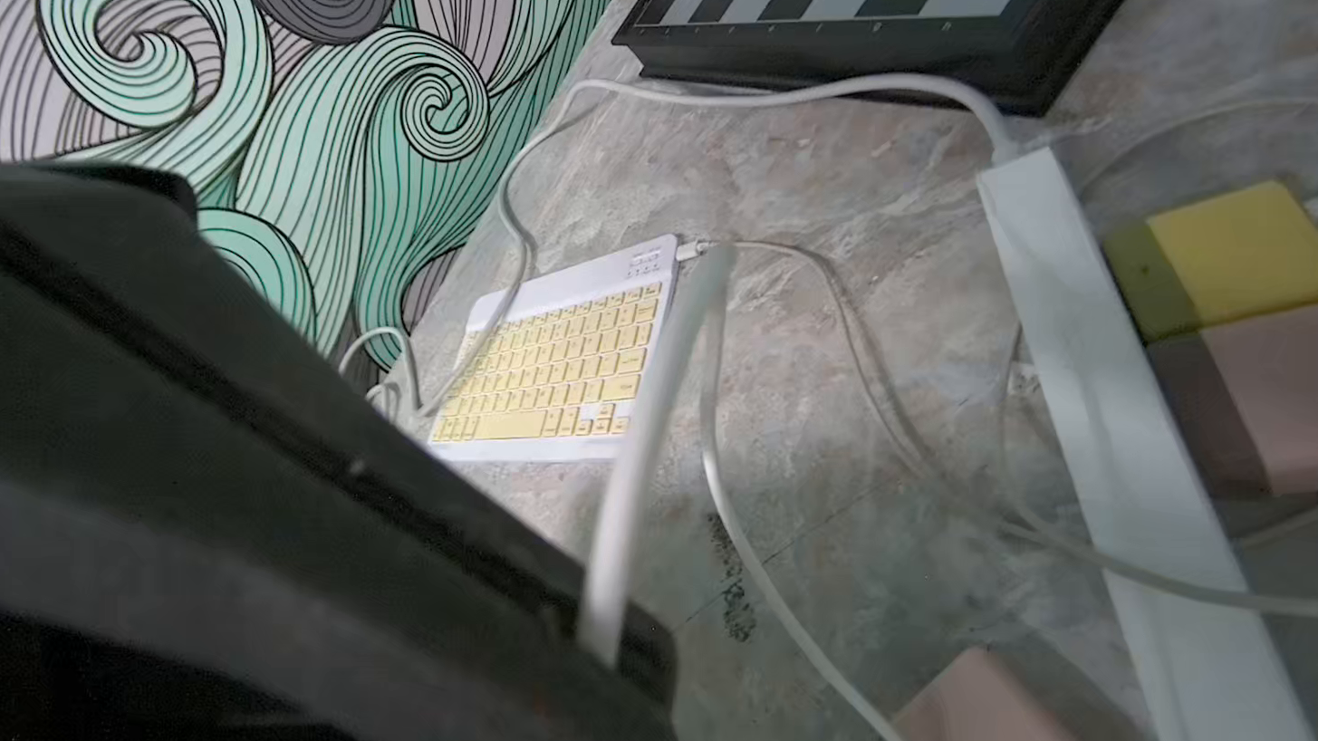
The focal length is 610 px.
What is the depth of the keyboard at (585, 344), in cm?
41.1
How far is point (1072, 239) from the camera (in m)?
0.197
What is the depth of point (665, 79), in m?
0.528
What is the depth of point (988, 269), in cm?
25.5
